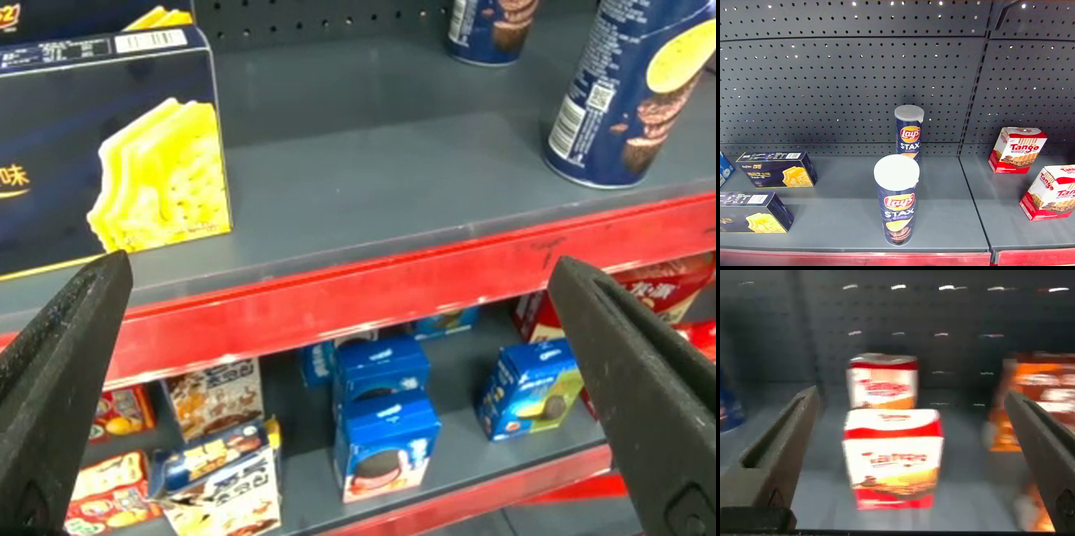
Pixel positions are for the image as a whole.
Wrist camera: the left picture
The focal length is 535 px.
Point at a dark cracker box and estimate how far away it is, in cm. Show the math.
Position in the image: (20, 156)
Opposite edges: (2, 48), (29, 272)
Span in pixels = √((29 - 2)² + (272 - 48)²) = 226 px
Actual span ≈ 10.6 cm
Distance from the camera = focal length · actual span / span in pixels = 535 · 10.6 / 226 = 25.1 cm
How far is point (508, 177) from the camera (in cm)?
34.9
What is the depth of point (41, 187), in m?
0.250
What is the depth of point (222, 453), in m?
0.489
